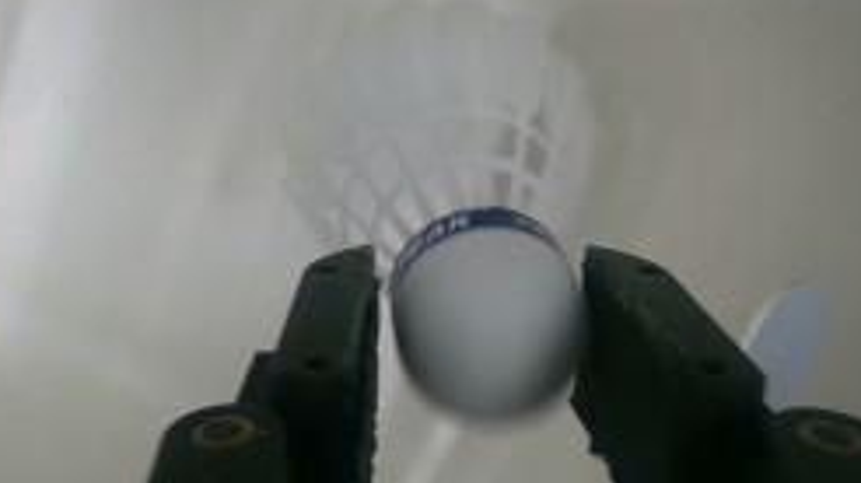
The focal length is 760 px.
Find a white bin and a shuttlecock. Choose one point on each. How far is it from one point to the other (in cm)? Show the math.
White bin: pixel (1, 29), depth ≈ 24.2 cm
Shuttlecock: pixel (442, 148), depth ≈ 22.8 cm
Offset across the image ≈ 14.6 cm
Depth offset = 24.2 - 22.8 = 1.4 cm
Total distance = √(offset across the image² + depth offset²) = √(14.6² + 1.4²) = 14.7 cm
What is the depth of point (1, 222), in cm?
25.7
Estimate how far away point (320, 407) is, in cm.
7.6
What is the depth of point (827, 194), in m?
0.228
